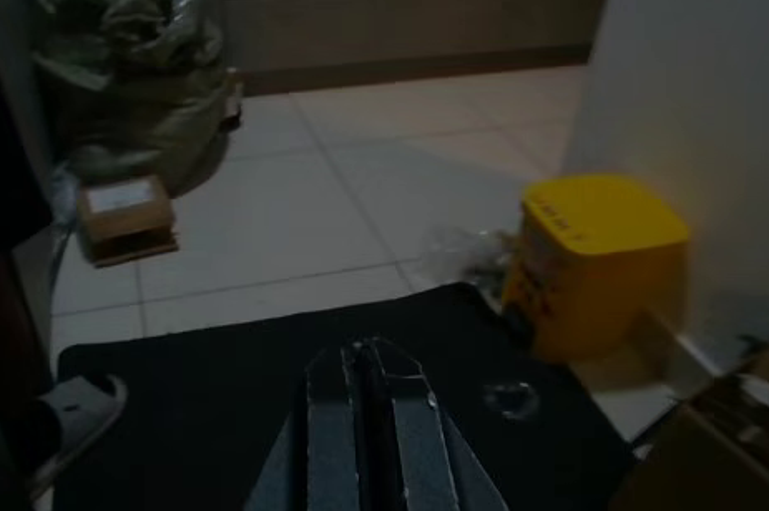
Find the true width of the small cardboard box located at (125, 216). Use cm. 20.2
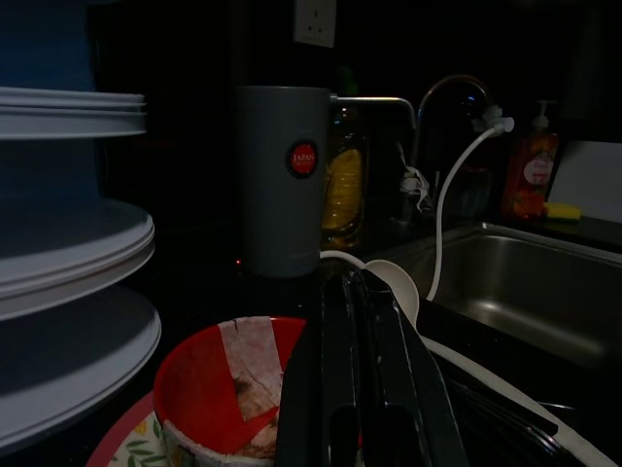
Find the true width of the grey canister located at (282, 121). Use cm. 10.5
